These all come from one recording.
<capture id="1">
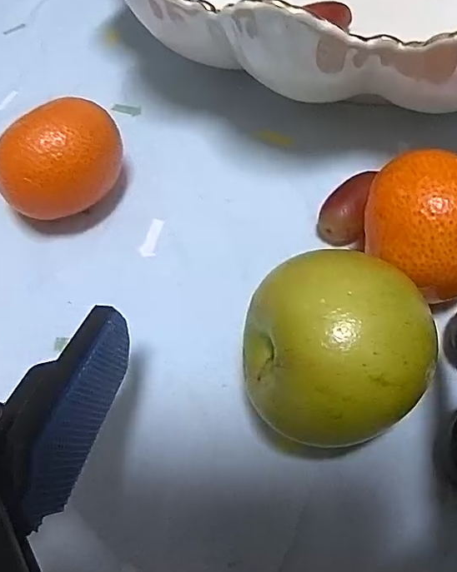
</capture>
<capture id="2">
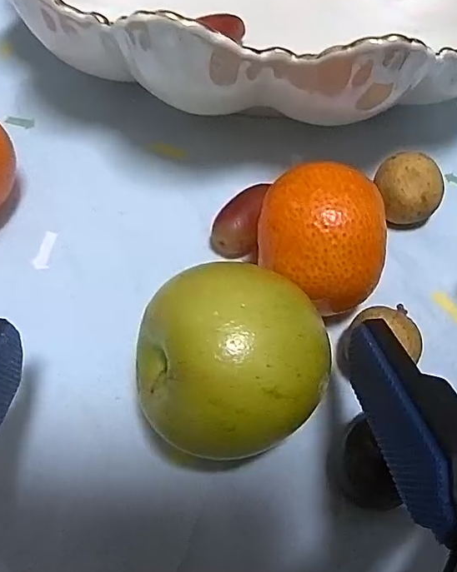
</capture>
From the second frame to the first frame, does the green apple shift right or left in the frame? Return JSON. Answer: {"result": "right"}
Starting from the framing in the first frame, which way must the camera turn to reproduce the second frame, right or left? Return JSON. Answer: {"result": "right"}
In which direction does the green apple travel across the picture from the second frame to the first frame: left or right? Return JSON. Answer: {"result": "right"}
